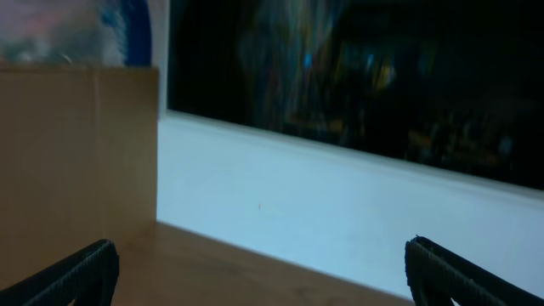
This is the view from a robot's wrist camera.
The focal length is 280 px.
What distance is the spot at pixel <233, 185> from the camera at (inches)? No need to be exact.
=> 32 in.
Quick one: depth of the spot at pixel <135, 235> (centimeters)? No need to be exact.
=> 85 cm.
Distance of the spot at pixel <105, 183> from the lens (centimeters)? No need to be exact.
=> 69 cm.
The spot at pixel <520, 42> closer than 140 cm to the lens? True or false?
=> True.
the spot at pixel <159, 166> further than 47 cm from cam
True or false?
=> True.
